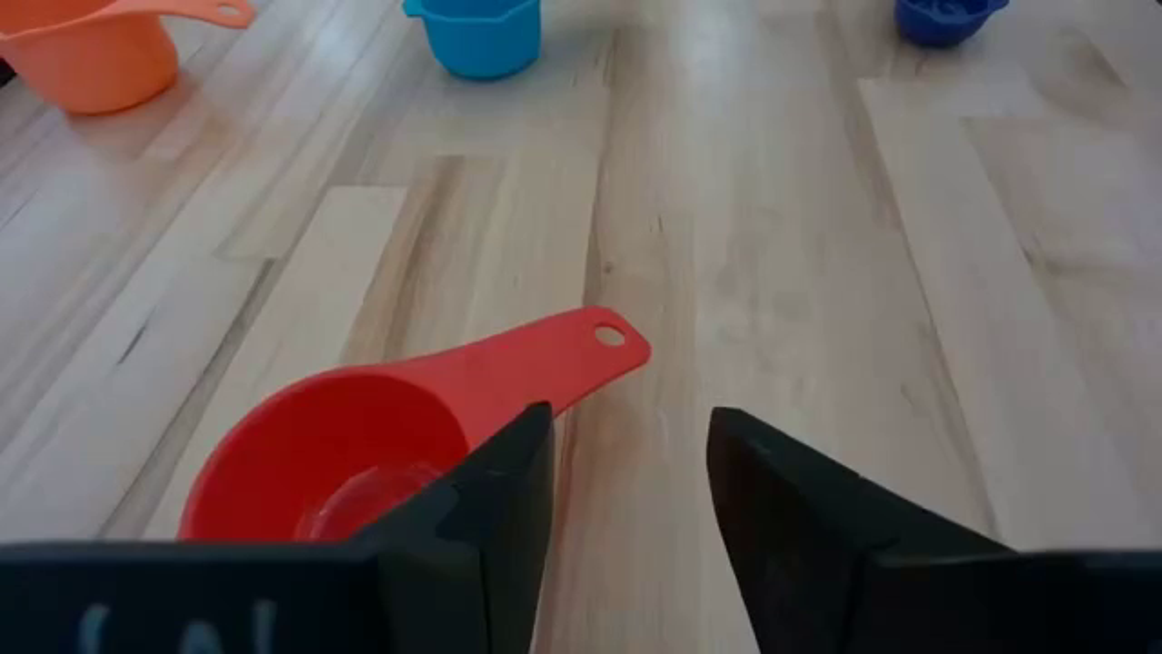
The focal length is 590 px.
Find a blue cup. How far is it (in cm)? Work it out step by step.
Pixel: (482, 29)
Edge pixels: (429, 39), (540, 39)
Apparent size = 540 - 429 = 111 px
Actual size ~ 6.3 cm
Distance from the camera = focal length * actual size / apparent size = 590 * 6.3 / 111 = 33.5 cm
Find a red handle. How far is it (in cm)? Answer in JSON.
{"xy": [563, 355], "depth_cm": 18.8}
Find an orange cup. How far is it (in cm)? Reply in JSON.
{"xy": [91, 51], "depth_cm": 31.7}
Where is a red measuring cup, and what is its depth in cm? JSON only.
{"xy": [365, 429], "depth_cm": 18.6}
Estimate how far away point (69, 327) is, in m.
0.250
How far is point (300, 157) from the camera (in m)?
0.314
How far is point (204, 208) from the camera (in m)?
0.293
